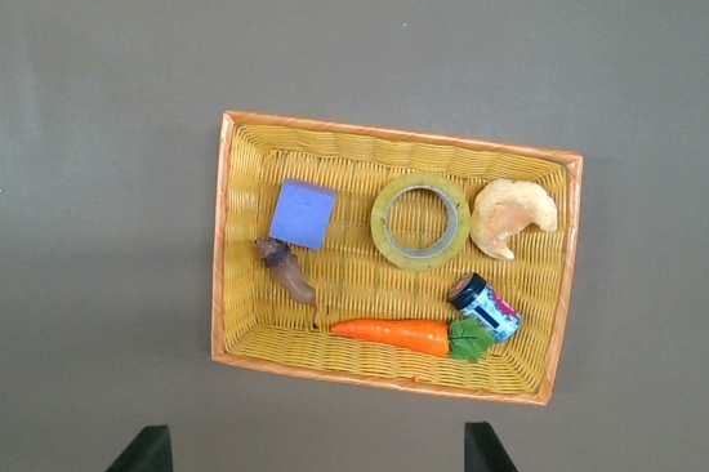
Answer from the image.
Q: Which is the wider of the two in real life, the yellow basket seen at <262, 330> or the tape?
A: the yellow basket
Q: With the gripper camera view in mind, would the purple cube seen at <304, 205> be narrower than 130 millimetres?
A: yes
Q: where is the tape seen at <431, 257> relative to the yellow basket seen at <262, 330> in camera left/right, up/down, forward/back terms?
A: 192 millimetres right; 88 millimetres up; 57 millimetres back
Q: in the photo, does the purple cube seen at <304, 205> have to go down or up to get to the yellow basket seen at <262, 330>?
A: down
